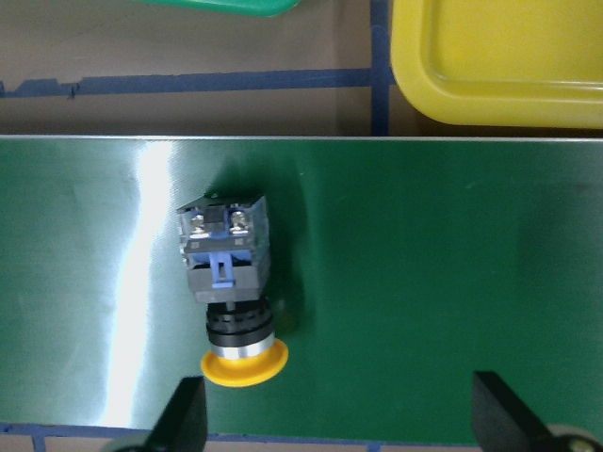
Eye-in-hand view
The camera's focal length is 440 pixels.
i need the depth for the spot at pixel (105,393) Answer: Its depth is about 22.3 cm.
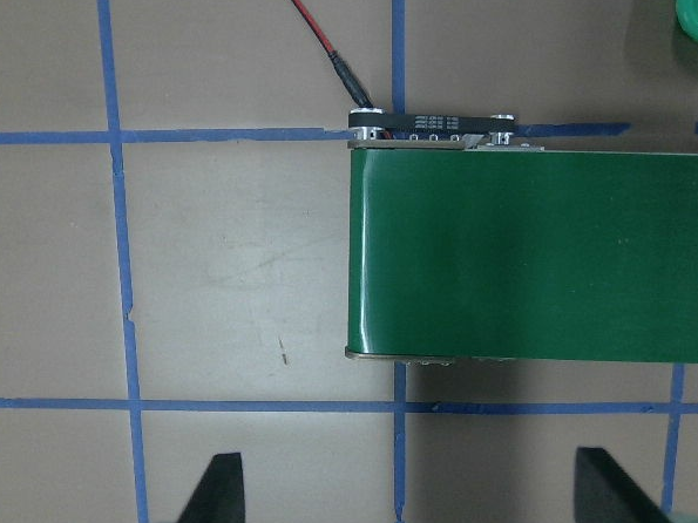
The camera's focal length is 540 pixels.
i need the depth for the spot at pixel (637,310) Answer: Its depth is about 38.3 cm.
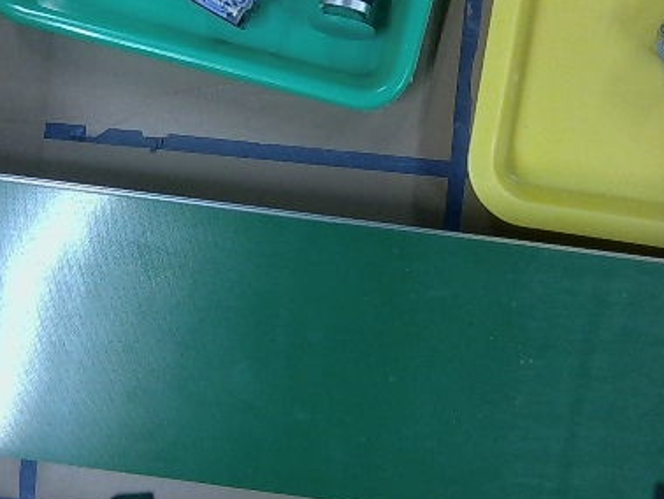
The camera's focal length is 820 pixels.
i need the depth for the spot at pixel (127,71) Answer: Its depth is about 48.6 cm.
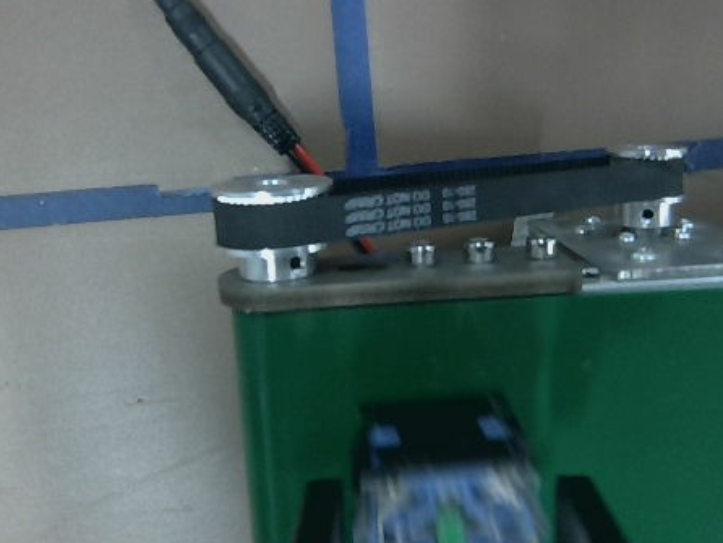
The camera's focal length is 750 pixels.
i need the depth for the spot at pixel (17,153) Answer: Its depth is about 22.5 cm.
